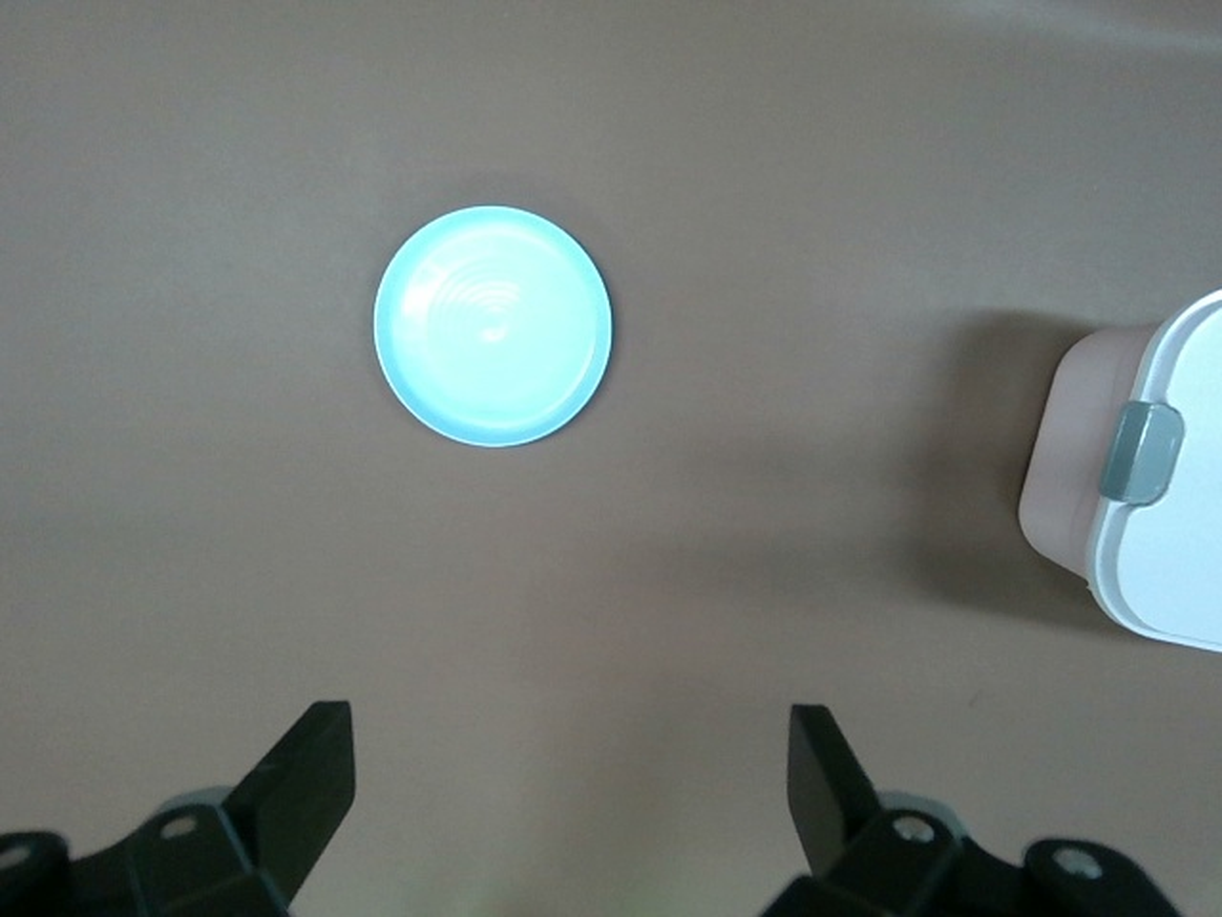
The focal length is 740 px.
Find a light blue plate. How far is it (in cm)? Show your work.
Position in the image: (493, 306)
Edges: (493, 207), (493, 446)
Size in the image = 446 - 207 = 239 px
Physical size ≈ 18.5 cm
Depth = focal length · physical size / size in the image = 740 · 18.5 / 239 = 57.3 cm
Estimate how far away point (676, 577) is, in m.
0.634
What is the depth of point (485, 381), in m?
0.598
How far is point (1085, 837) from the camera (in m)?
0.688
